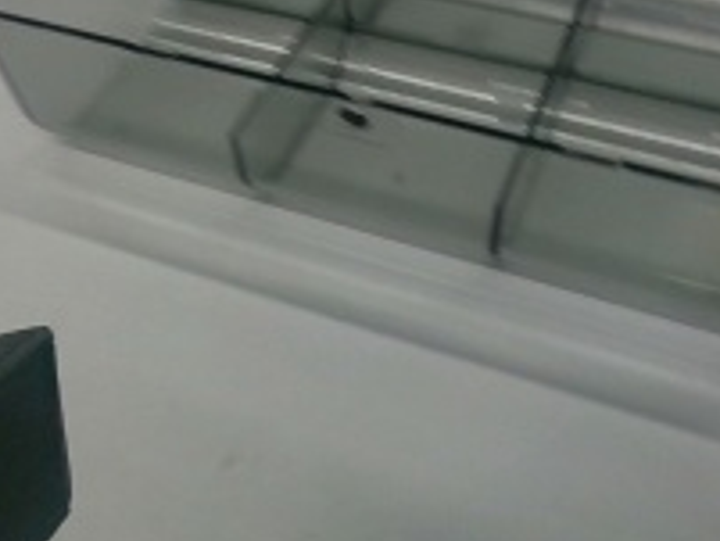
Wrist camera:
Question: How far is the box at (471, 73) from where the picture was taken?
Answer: 21.1 cm

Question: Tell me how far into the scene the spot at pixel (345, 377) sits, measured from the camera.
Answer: 16.1 cm

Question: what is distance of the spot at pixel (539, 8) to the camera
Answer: 23.0 cm

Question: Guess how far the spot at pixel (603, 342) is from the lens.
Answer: 16.3 cm

